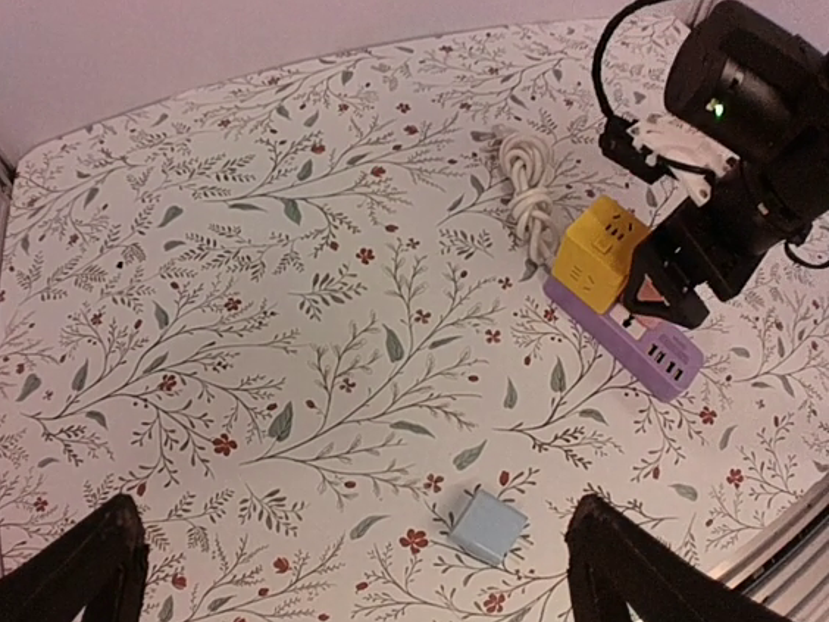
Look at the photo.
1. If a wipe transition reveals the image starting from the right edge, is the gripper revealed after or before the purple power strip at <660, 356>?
after
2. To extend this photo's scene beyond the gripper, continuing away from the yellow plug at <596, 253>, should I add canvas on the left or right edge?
left
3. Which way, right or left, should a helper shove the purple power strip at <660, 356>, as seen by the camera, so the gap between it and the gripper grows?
right
